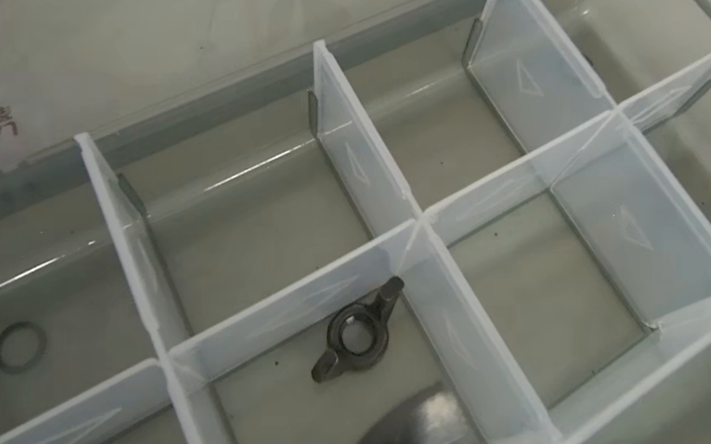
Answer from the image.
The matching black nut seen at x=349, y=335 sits 7.5 inches from the camera.
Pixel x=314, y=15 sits 9.3 inches from the camera.
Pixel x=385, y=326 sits 7.4 inches from the camera.
